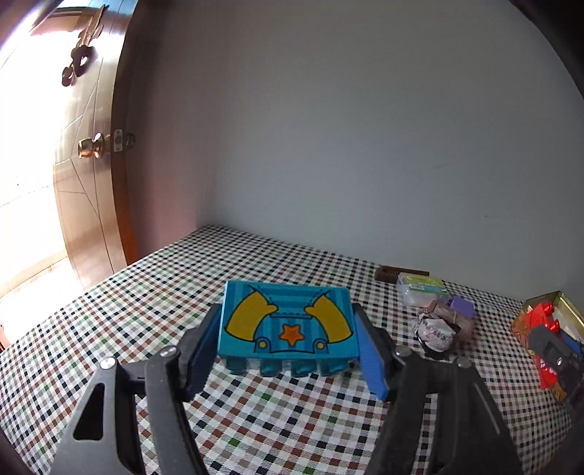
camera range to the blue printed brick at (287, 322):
92mm
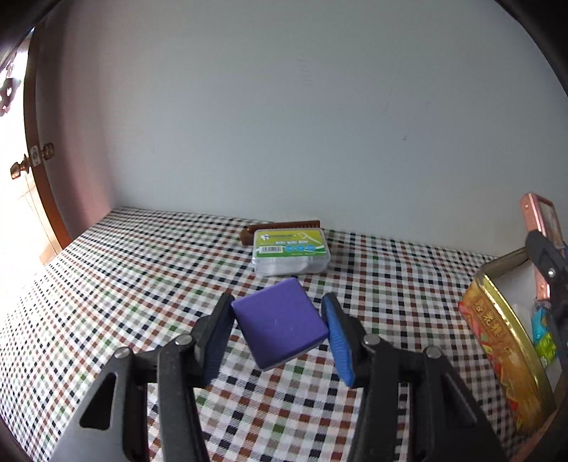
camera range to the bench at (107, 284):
229mm
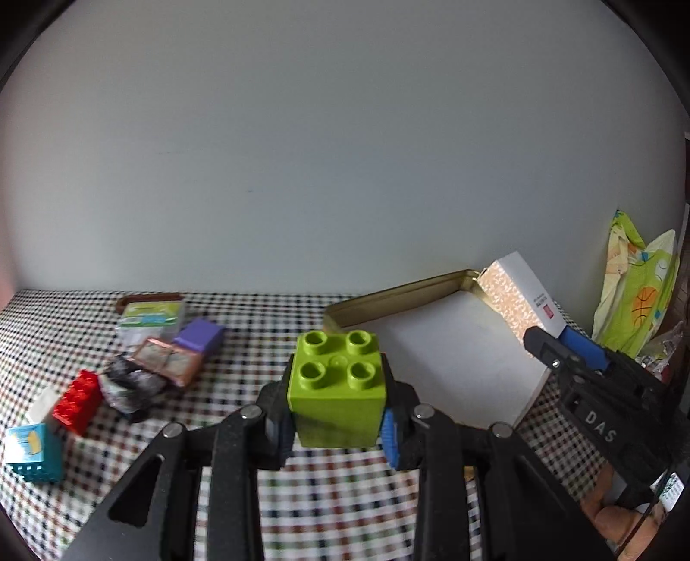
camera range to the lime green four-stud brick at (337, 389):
86mm
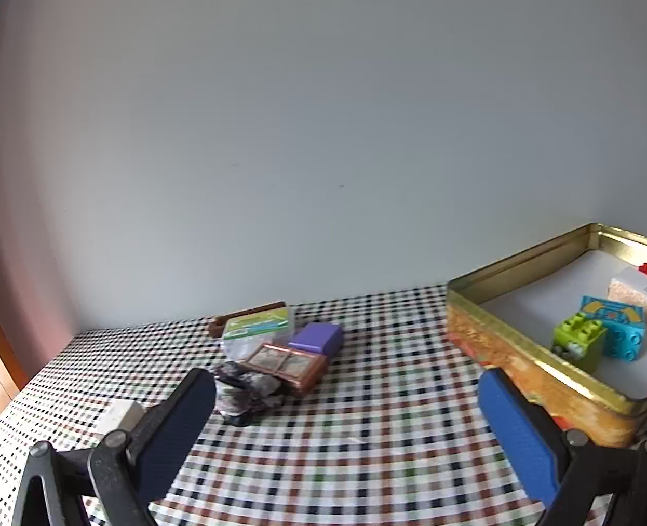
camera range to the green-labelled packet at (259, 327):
312mm
